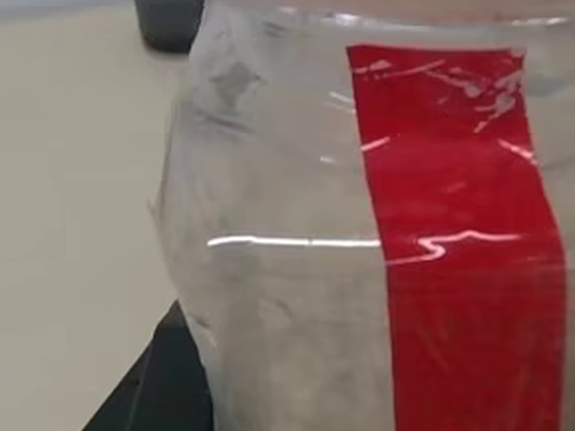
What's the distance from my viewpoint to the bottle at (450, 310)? ~5.8cm
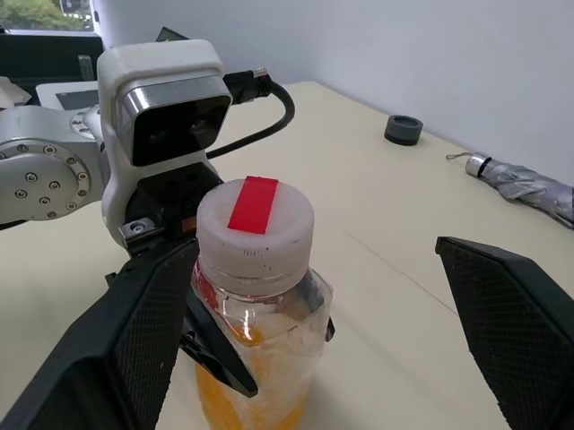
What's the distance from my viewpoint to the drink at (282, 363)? ~14.5cm
